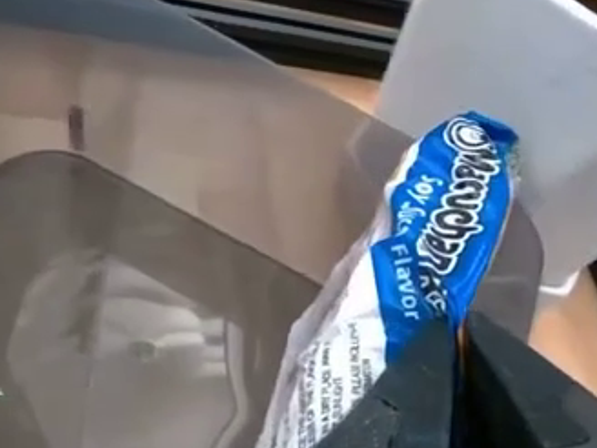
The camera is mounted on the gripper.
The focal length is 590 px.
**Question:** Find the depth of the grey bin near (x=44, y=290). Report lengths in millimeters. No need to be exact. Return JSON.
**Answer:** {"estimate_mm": 215}

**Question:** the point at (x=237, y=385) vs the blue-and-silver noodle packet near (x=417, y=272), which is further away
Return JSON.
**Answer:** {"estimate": "point at (x=237, y=385)"}

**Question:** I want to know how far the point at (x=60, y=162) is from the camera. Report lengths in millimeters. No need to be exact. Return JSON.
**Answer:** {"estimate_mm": 250}

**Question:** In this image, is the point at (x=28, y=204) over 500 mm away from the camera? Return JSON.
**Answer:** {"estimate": false}

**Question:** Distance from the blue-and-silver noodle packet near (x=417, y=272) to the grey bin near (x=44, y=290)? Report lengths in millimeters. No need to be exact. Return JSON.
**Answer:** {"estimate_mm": 151}

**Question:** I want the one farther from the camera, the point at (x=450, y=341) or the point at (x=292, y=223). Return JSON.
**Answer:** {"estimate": "point at (x=292, y=223)"}

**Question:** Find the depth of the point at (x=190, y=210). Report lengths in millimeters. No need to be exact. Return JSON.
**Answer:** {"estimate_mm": 250}

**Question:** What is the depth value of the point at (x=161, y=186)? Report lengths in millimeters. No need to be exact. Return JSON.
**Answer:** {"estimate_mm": 254}

